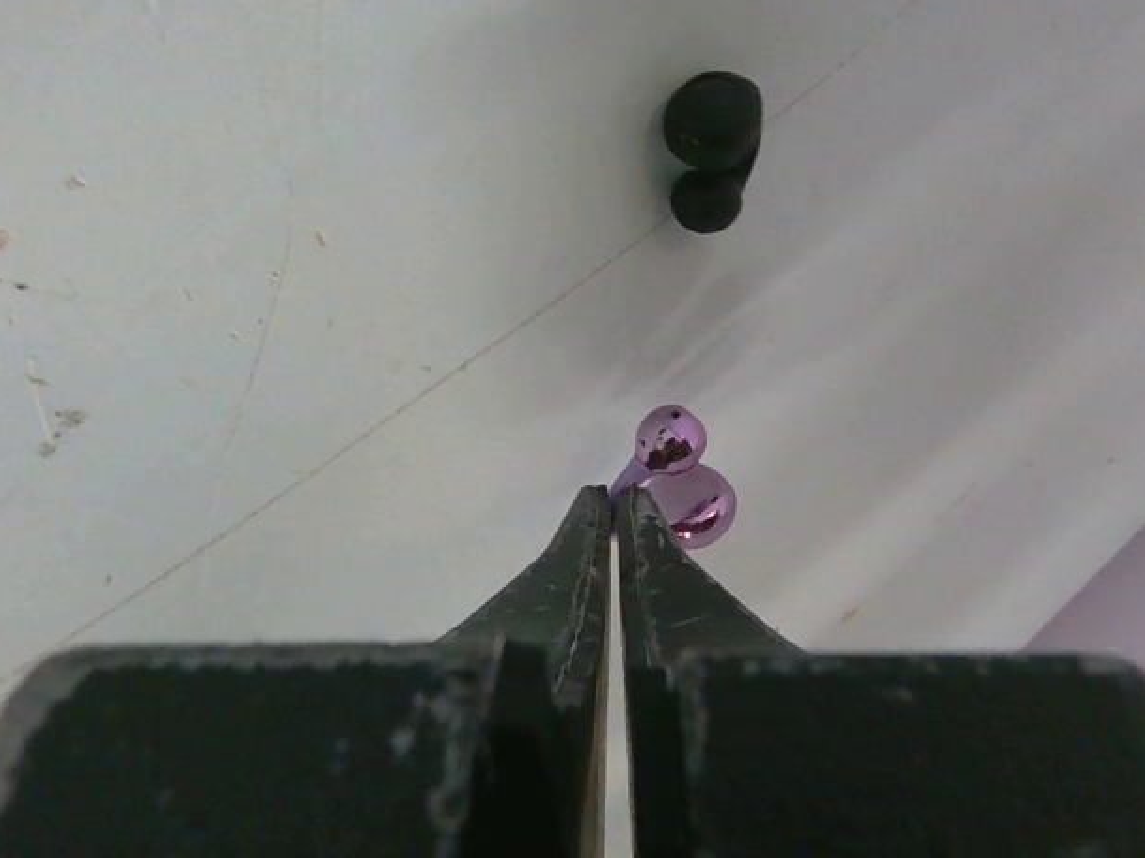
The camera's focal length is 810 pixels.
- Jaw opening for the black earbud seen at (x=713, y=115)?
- 15 millimeters.
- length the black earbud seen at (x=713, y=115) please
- 27 millimeters.
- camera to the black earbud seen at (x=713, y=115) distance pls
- 133 millimeters.
